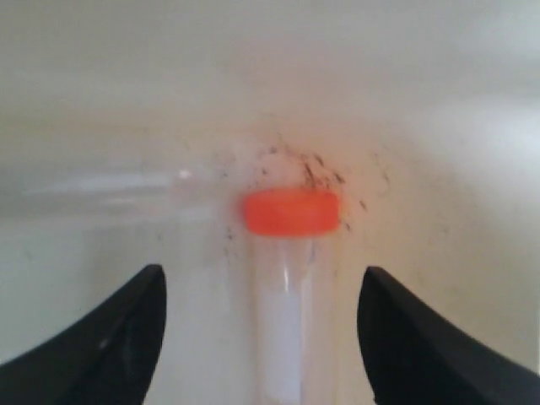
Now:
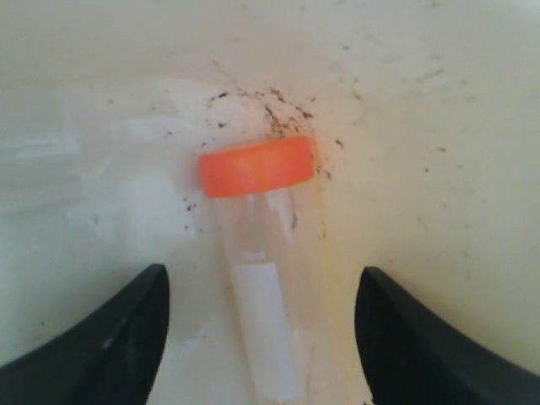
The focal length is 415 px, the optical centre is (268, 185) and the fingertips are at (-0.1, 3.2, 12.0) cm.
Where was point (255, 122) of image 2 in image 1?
[294, 175]
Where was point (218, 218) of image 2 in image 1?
[254, 250]
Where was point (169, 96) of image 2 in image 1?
[229, 147]
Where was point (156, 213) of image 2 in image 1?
[204, 237]
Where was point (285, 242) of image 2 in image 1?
[305, 278]
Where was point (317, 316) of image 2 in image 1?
[322, 339]
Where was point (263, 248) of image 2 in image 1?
[287, 281]
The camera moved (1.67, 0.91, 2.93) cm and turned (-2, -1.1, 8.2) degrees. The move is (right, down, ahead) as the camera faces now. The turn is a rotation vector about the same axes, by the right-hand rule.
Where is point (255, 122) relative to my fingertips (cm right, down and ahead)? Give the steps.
Same point in image 1: (294, 175)
Lens distortion: small
Corrected for the turn = (294, 175) rotated by (2, 1.1, -8.2) degrees = (299, 156)
Parallax in x = 299 - 255 = 44 px
Pixels from centre = 299 - 268 = 31 px
Depth = (focal length × move right - pixels from centre × move ahead) / parallax = (415 × 1.67 - 31 × 2.93) / 44 = (693.05 - 90.83) / 44 = 602.22 / 44 = 13.7 cm
Right of the camera = (x - centre x) × depth / focal length = (255 - 268) × 13.7 / 415 = -0.4 cm
Down from the camera = (y - centre y) × depth / focal length = (122 - 185) × 13.7 / 415 = -2.1 cm
Offset = (right, down, depth) - fingertips = (-0.4, -2.1, 13.7) - (-0.1, 3.2, 12.0) = (-0.3, -5.3, 1.7) cm
Between the fingers? no
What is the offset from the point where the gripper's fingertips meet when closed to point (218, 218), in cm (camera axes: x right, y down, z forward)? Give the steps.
Same point in image 1: (254, 250)
Lens distortion: small
Corrected for the turn = (254, 250) rotated by (2, 1.1, -8.2) degrees = (270, 236)
Parallax in x = 270 - 218 = 52 px
Pixels from centre = 270 - 268 = 2 px
Depth = (focal length × move right - pixels from centre × move ahead) / parallax = (415 × 1.67 - 2 × 2.93) / 52 = (693.05 - 5.86) / 52 = 687.19 / 52 = 13.2 cm
Right of the camera = (x - centre x) × depth / focal length = (218 - 268) × 13.2 / 415 = -1.6 cm
Down from the camera = (y - centre y) × depth / focal length = (218 - 185) × 13.2 / 415 = 1.0 cm
Offset = (right, down, depth) - fingertips = (-1.6, 1.0, 13.2) - (-0.1, 3.2, 12.0) = (-1.5, -2.2, 1.2) cm
Between the fingers? no
